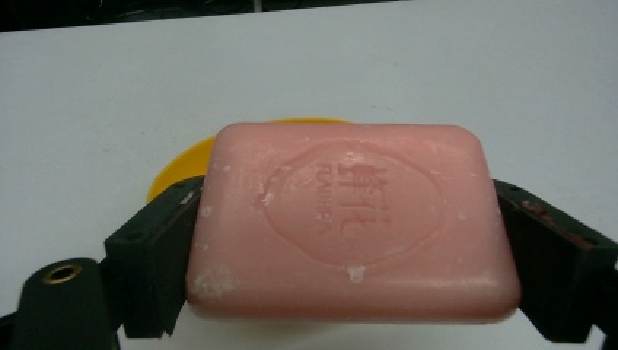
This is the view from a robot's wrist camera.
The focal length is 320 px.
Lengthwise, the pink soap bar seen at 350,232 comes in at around 0.07 m.
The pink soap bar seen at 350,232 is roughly 0.04 m across.
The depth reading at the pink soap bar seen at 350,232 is 0.07 m.
